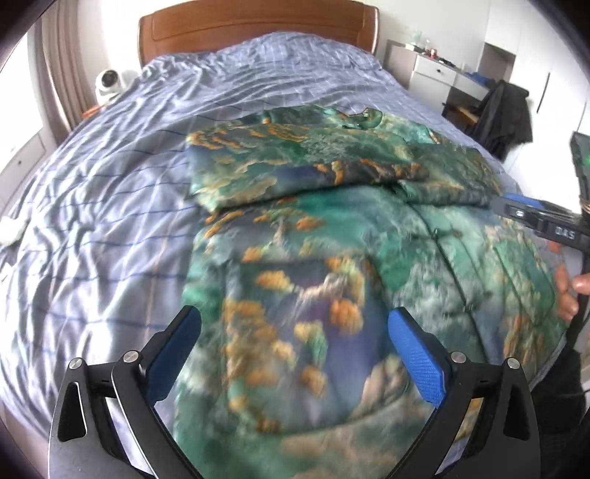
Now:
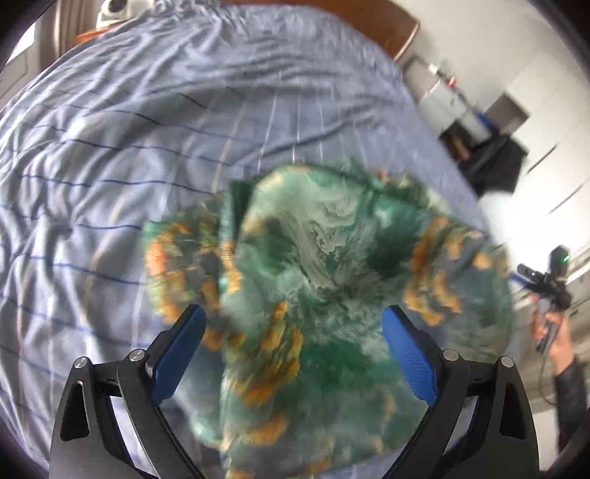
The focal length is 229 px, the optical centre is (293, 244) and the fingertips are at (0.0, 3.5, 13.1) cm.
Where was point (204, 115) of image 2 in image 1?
[183, 139]
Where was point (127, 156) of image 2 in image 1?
[130, 177]
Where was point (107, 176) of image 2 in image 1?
[117, 191]
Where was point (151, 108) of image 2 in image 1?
[143, 144]
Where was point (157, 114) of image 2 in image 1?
[148, 147]
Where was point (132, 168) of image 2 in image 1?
[133, 183]
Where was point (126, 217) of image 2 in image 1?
[129, 211]
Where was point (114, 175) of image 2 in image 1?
[122, 189]
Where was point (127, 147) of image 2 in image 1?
[130, 172]
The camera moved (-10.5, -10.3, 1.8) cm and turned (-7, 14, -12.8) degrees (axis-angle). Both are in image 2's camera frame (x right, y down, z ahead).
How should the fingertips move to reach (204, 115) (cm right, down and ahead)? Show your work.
In image 1: (183, 139)
Lens distortion: too large to triangulate
Estimated depth: about 23.6 cm
Right of the camera: about -11.2 cm
Down from the camera: about -16.0 cm
From the fingertips = (right, down, depth) - fingertips = (-11.2, -16.0, 23.6) - (0.0, 3.5, 13.1) = (-11.2, -19.5, 10.5) cm
If I closed now, would that point be between the fingertips? no
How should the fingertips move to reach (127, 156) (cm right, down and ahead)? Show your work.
In image 1: (130, 177)
Lens distortion: too large to triangulate
Estimated depth: about 17.4 cm
Right of the camera: about -16.9 cm
Down from the camera: about -8.9 cm
From the fingertips = (right, down, depth) - fingertips = (-16.9, -8.9, 17.4) - (0.0, 3.5, 13.1) = (-16.9, -12.4, 4.3) cm
If I closed now, would that point be between the fingertips? no
